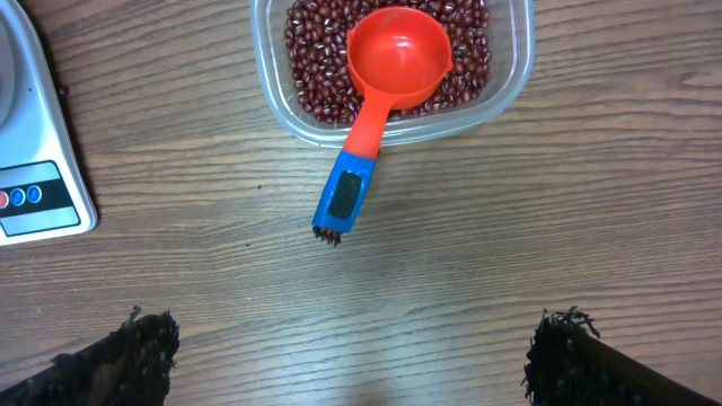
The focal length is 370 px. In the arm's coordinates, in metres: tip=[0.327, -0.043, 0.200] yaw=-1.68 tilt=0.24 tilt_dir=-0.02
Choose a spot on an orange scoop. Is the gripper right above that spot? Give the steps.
Orange scoop: at (399, 46)
Going straight down, the gripper lands at: (365, 197)
Error right in the picture ≈ 0.023 m
Error up in the picture ≈ 0.108 m
Picture right, in the arm's axes = (cos(yaw), sin(yaw)) = (cos(-1.68), sin(-1.68)) = (-0.109, -0.994)
Picture up, in the arm's axes = (-sin(yaw), cos(yaw)) = (0.994, -0.109)
Move = error right × picture right + error up × picture up = 0.023 × (-0.109, -0.994) + 0.108 × (0.994, -0.109) = (0.105, -0.035) m
Target = tip + move = (0.327, -0.043) + (0.105, -0.035) = (0.432, -0.078) m
Distance to move = √(0.105² + (-0.035)²) = 0.111 m
Lined up (within 0.02 m)? 0.111 ≥ 0.02, so no
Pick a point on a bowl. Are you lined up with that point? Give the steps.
Bowl: at (510, 33)
Going straight down, the gripper lands at: (365, 197)
Error right in the picture ≈ 0.087 m
Error up in the picture ≈ 0.109 m
Picture right, in the arm's axes = (cos(yaw), sin(yaw)) = (cos(-1.68), sin(-1.68)) = (-0.109, -0.994)
Picture up, in the arm's axes = (-sin(yaw), cos(yaw)) = (0.994, -0.109)
Move = error right × picture right + error up × picture up = 0.087 × (-0.109, -0.994) + 0.109 × (0.994, -0.109) = (0.099, -0.098) m
Target = tip + move = (0.327, -0.043) + (0.099, -0.098) = (0.426, -0.141) m
Distance to move = √(0.099² + (-0.098)²) = 0.139 m
Lined up (within 0.02 m)? 0.139 ≥ 0.02, so no
